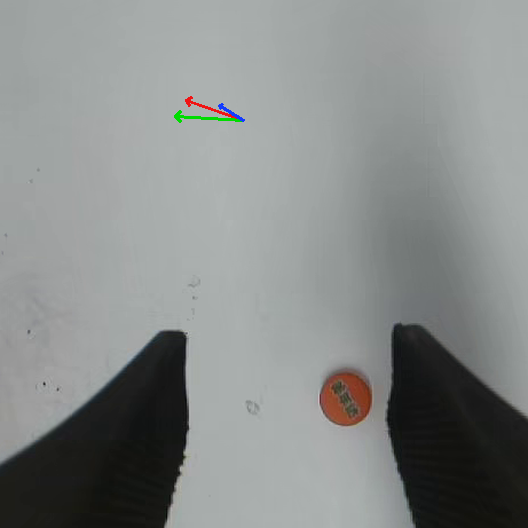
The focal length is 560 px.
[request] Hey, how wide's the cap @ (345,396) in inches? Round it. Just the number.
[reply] 1
